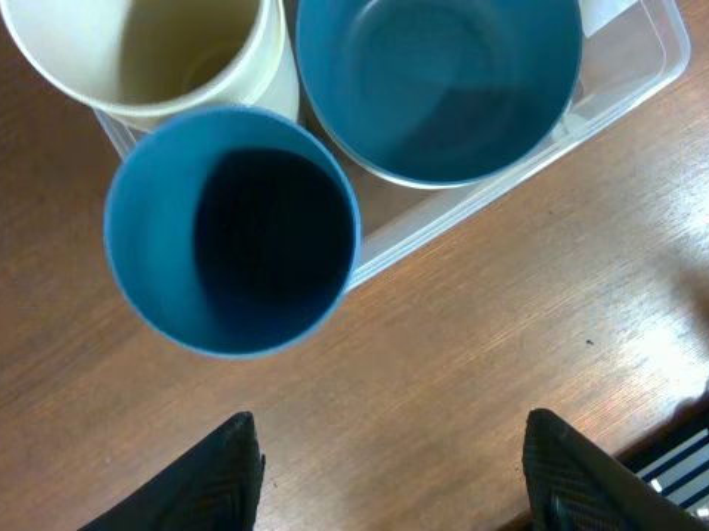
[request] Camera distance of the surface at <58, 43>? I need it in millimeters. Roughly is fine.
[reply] 188 mm
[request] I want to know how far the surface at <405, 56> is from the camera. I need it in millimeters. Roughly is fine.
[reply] 341 mm
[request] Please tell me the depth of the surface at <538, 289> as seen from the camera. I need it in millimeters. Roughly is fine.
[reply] 385 mm
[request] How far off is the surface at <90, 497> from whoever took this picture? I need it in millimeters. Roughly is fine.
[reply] 408 mm
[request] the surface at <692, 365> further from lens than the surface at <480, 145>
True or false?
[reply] true
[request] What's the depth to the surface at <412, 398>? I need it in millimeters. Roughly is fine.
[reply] 395 mm
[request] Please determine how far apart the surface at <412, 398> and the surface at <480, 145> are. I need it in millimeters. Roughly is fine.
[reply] 210 mm
